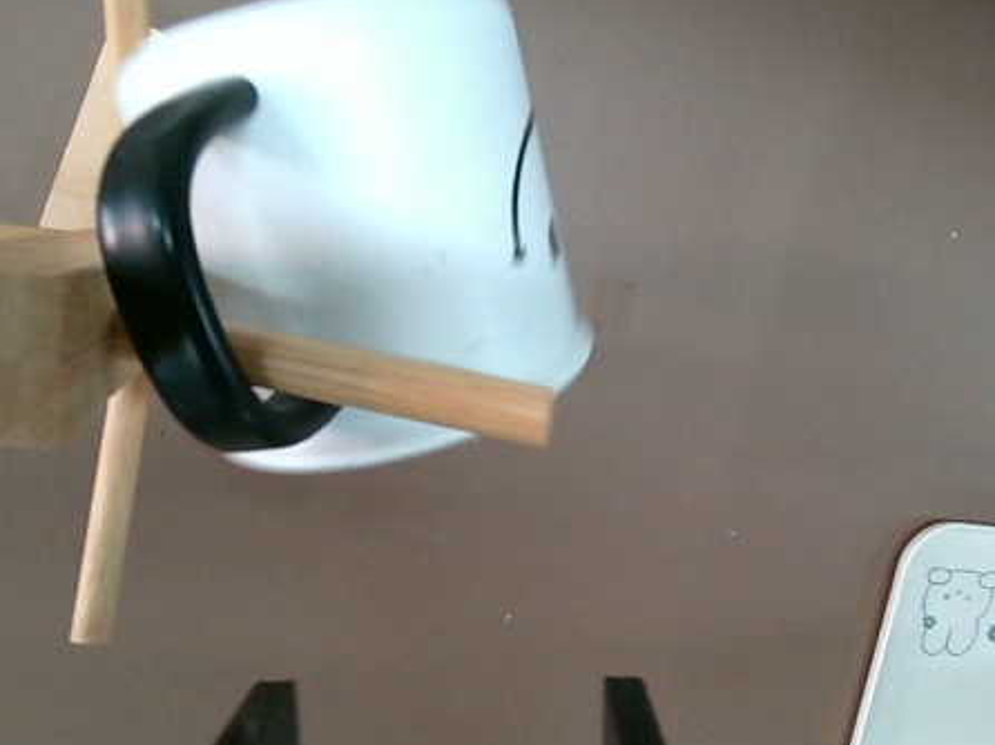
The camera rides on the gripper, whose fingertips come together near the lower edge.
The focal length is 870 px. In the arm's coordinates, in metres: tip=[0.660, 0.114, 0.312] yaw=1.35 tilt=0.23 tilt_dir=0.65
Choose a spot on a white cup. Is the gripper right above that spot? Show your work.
White cup: at (373, 213)
Going straight down, the gripper lands at: (381, 378)
Gap right in the image ≈ -0.009 m
Gap up in the image ≈ 0.094 m
Image right, in the arm's axes = (cos(yaw), sin(yaw)) = (cos(1.35), sin(1.35)) = (0.219, 0.976)
Image up, in the arm's axes = (-sin(yaw), cos(yaw)) = (-0.976, 0.219)
Move = gap right * image right + gap up * image up = -0.009 * (0.219, 0.976) + 0.094 * (-0.976, 0.219) = (-0.094, 0.012) m
New position = tip + move = (0.660, 0.114) + (-0.094, 0.012) = (0.566, 0.126) m
Distance to move = sqrt((-0.094)^2 + 0.012^2) = 0.095 m
Lined up (within 0.02 m)? 0.095 >= 0.02, so no
